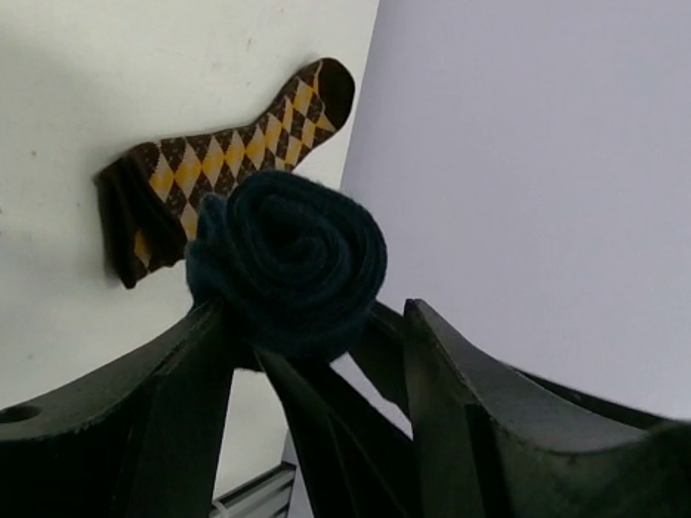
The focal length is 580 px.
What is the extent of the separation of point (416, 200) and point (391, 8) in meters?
0.259

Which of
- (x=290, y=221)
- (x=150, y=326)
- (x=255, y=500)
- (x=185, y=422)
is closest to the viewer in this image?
(x=185, y=422)

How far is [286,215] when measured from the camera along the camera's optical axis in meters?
0.133

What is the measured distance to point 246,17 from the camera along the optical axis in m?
0.419

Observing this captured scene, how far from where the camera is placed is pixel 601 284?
0.627 meters

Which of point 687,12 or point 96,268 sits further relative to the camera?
point 687,12

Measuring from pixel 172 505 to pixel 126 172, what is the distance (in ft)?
0.823

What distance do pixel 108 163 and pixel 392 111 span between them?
1.525 ft

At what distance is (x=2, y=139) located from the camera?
251mm

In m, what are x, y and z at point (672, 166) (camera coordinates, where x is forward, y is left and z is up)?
(0.620, -0.353, 0.100)

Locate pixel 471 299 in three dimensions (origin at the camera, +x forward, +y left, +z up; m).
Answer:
(0.665, -0.144, -0.046)

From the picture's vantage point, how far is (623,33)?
65.2 centimetres

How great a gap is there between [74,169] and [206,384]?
8.63 inches

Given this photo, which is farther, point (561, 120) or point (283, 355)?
point (561, 120)

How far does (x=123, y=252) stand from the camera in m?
0.327

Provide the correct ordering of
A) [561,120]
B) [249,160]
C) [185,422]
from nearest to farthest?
1. [185,422]
2. [249,160]
3. [561,120]

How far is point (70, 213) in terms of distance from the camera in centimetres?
29.7

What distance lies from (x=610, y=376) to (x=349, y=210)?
57.2 cm

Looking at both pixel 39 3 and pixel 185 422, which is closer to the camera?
pixel 185 422

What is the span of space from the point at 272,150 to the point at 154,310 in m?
0.171

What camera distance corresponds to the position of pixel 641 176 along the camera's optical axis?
0.628m

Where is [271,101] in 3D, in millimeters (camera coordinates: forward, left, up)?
(481, 62, 132)

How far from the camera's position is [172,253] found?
0.368 m
